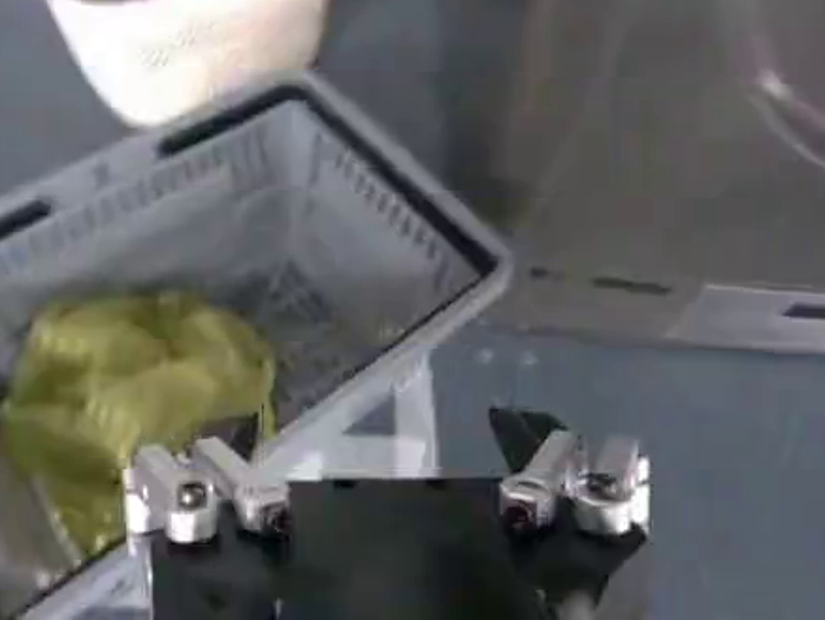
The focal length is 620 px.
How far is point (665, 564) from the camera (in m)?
0.601
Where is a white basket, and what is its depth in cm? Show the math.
Position in the image: (170, 46)
Edge pixels: (59, 26), (323, 26)
Apparent size = 323 − 59 = 264 px
Actual size ≈ 35.9 cm
Distance = focal length × actual size / apparent size = 620 × 35.9 / 264 = 84.3 cm
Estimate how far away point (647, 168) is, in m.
0.544
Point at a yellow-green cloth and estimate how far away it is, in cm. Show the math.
Position in the image: (140, 366)
Edge pixels: (20, 466), (234, 315)
Apparent size = √((234 − 20)² + (466 − 315)²) = 262 px
Actual size ≈ 23.2 cm
Distance = focal length × actual size / apparent size = 620 × 23.2 / 262 = 54.9 cm
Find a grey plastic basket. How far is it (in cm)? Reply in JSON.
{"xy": [266, 206], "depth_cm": 68.5}
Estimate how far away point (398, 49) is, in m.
1.044
